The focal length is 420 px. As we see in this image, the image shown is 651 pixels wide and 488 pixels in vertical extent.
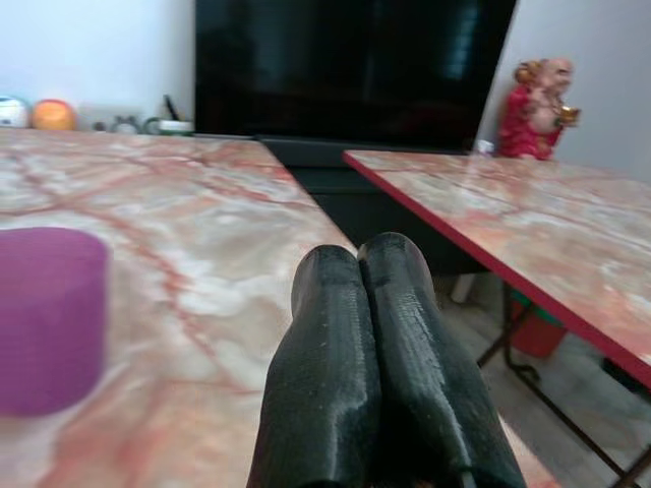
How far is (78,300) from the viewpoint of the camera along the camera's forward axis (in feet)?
0.670

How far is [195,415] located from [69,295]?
0.325 feet

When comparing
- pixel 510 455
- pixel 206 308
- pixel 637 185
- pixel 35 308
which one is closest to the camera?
pixel 510 455

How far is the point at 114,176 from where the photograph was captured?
55.5cm

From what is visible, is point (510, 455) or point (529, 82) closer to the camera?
point (510, 455)

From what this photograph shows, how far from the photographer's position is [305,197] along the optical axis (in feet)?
1.925

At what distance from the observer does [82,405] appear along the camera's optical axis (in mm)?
235

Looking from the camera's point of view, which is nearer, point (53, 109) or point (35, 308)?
point (35, 308)

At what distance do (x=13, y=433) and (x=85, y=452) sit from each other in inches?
1.62

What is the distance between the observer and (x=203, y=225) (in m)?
0.460

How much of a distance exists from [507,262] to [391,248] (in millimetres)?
464

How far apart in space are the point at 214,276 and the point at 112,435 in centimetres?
16.9

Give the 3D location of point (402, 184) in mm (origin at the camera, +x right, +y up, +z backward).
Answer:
(132, 108, -750)

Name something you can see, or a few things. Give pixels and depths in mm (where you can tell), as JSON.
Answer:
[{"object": "red figurine", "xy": [536, 108]}, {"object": "cup", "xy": [47, 315], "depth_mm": 196}]

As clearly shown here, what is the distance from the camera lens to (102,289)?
0.218 meters

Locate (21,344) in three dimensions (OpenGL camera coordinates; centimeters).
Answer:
(-15.1, -4.9, -19.9)

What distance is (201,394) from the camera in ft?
0.832

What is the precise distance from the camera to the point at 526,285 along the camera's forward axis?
47.7 centimetres
